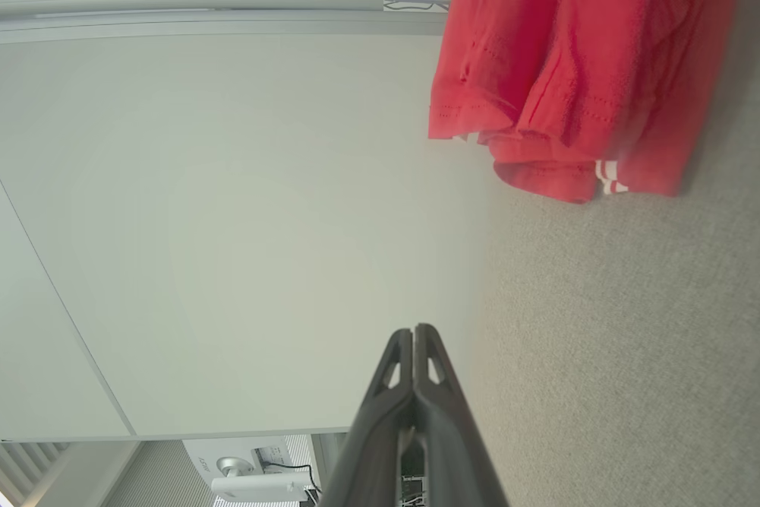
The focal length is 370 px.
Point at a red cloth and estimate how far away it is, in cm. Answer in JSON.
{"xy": [575, 78], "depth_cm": 14.0}
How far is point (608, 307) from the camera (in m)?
0.204
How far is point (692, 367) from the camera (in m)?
0.153
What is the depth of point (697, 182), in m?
0.148
